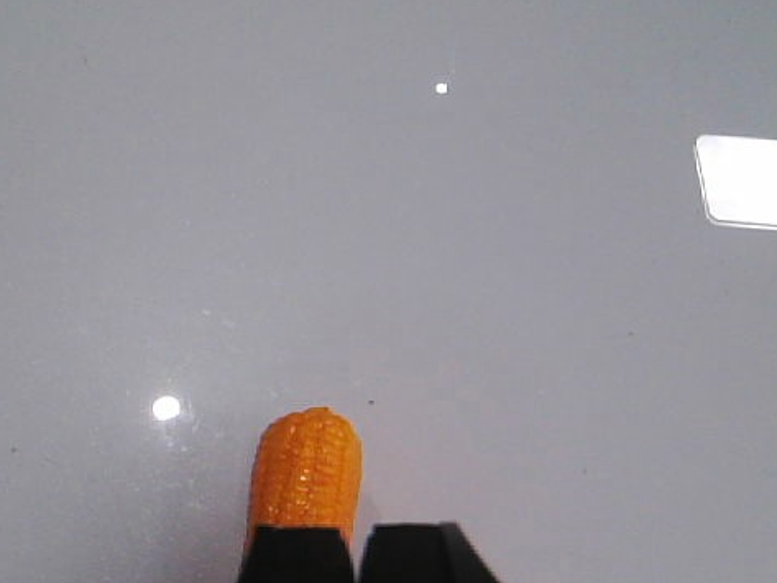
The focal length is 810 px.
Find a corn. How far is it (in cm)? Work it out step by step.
Pixel: (308, 460)
Edges: (254, 472), (360, 481)
Apparent size = √((360 - 254)² + (481 - 472)²) = 106 px
True size ≈ 4.2 cm
Depth = focal length · true size / apparent size = 810 · 4.2 / 106 = 32.1 cm
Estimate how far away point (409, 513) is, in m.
0.351
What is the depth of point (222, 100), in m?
0.502
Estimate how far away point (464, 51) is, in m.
0.534
